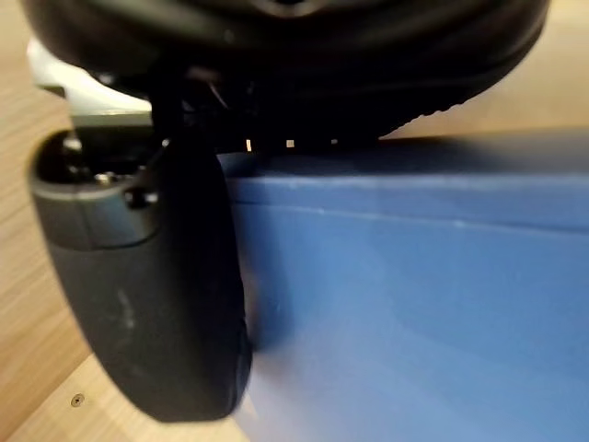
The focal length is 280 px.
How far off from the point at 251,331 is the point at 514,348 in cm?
7.5

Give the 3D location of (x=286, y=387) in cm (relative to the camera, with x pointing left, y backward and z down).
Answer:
(0.5, -10.7, 6.3)

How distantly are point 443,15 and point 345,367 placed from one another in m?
0.09

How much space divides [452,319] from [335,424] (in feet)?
0.21

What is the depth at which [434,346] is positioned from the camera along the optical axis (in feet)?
0.24

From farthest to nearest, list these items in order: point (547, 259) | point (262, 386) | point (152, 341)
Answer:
point (262, 386) → point (152, 341) → point (547, 259)

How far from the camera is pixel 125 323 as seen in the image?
0.06 meters

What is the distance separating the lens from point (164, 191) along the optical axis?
0.181ft

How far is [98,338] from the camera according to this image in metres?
0.07

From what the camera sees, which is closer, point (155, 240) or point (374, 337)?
point (155, 240)

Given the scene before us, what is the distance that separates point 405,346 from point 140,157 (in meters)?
0.08

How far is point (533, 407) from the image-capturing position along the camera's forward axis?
6.2 centimetres

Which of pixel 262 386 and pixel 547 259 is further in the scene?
pixel 262 386

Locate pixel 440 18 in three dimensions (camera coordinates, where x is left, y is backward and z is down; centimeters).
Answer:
(-2.4, -4.7, -3.5)

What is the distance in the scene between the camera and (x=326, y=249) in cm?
6.9

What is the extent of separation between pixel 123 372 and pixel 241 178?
0.185 feet

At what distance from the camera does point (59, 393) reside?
11.61 inches

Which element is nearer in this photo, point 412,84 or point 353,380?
point 412,84

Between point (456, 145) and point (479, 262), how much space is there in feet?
0.09

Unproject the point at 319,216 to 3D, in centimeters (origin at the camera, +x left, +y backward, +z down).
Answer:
(-0.5, -6.6, -0.2)

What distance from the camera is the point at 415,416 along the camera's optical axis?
8.1 centimetres

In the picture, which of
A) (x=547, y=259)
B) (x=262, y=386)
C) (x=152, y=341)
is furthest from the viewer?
(x=262, y=386)

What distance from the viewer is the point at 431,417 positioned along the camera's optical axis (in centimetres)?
7.7
